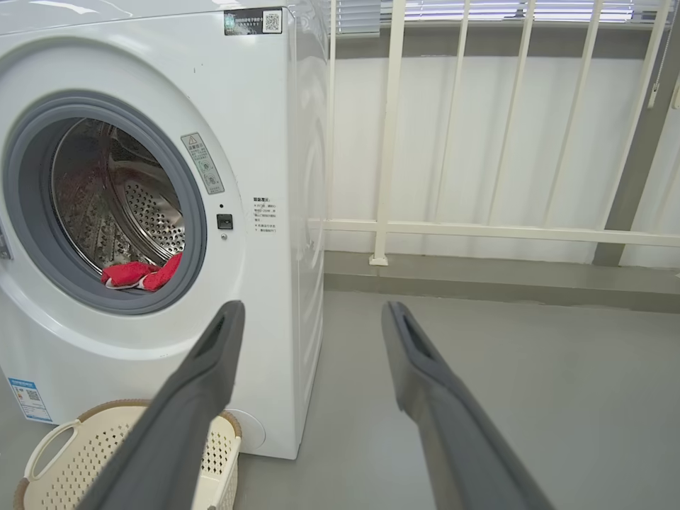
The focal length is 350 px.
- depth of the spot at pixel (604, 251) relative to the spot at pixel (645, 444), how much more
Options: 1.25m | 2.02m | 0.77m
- 0.77m
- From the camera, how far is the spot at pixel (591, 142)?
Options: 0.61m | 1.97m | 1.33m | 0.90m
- 1.33m
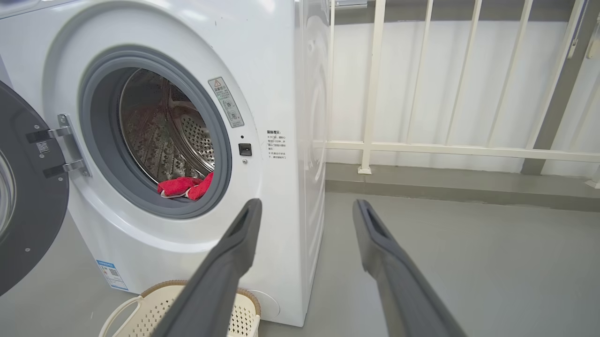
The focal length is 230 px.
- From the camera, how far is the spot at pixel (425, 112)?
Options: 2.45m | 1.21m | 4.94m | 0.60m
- 1.21m
